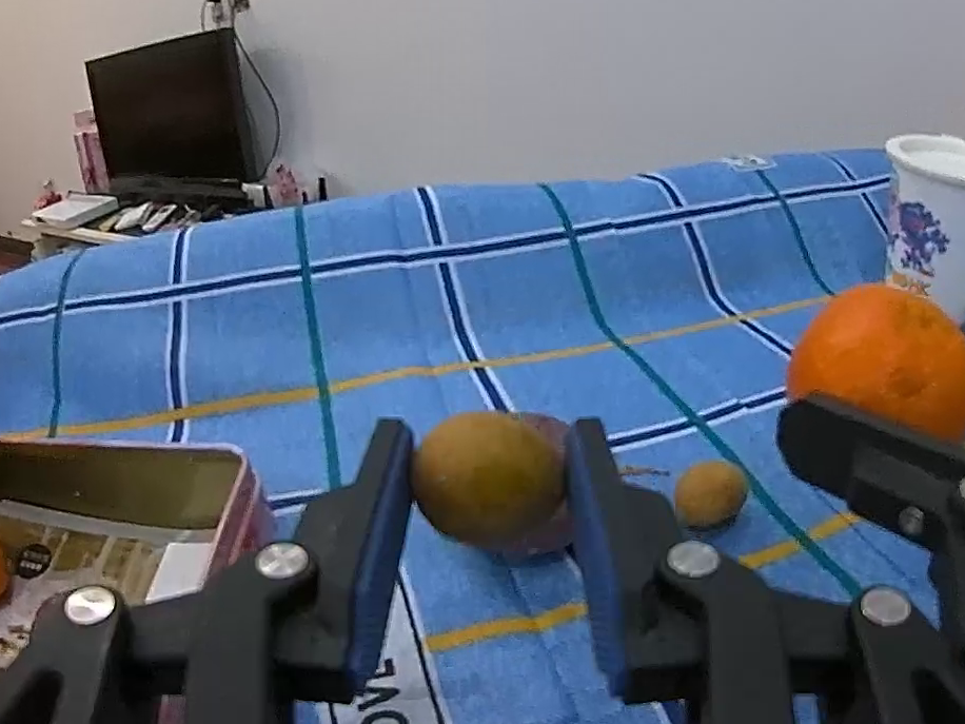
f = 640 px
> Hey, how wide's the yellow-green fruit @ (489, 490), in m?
~0.026m
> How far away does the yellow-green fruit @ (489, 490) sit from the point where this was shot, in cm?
~10.7cm
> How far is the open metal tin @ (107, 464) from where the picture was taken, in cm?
~20.5cm
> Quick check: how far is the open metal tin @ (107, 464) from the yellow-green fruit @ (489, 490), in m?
~0.177m
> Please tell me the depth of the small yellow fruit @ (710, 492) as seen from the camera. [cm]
~20.9cm
